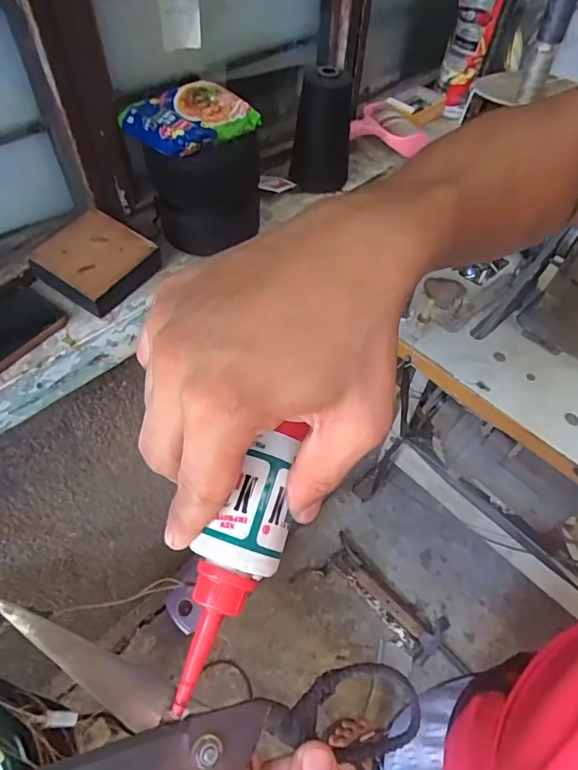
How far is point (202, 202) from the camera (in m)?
0.523
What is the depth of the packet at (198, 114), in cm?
52.8
